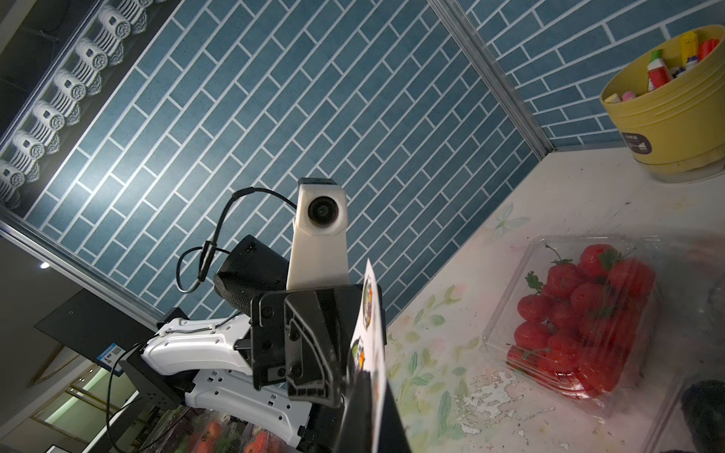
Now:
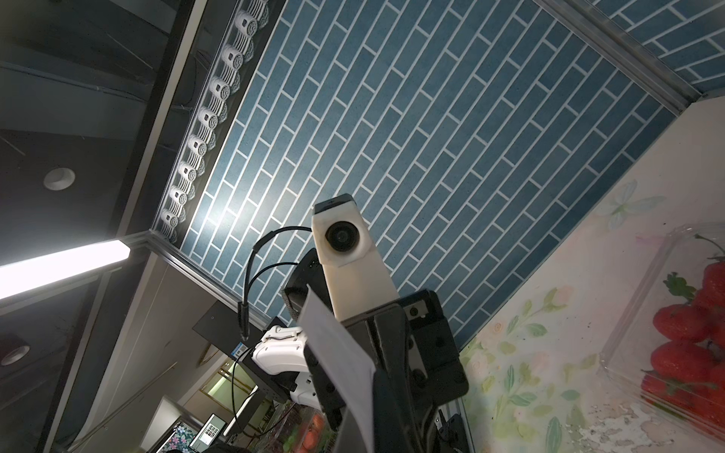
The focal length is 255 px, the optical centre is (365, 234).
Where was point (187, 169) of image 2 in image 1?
[49, 113]
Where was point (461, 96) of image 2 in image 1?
[391, 106]
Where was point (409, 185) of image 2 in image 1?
[339, 181]
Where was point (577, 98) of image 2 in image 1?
[480, 132]
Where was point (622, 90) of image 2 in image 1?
[509, 133]
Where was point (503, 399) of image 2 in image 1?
[407, 382]
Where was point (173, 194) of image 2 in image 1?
[21, 142]
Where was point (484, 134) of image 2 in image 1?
[409, 146]
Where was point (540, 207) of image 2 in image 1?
[447, 217]
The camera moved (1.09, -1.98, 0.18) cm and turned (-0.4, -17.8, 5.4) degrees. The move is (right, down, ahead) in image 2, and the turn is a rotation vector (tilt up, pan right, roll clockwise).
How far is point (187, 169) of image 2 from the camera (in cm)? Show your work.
In image 1: (49, 113)
Lens distortion: small, but non-square pixels can throw off triangulation
Depth ≈ 73.6 cm
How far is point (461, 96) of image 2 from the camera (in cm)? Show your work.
In image 1: (391, 106)
Lens distortion: small, but non-square pixels can throw off triangulation
Depth ≈ 59.1 cm
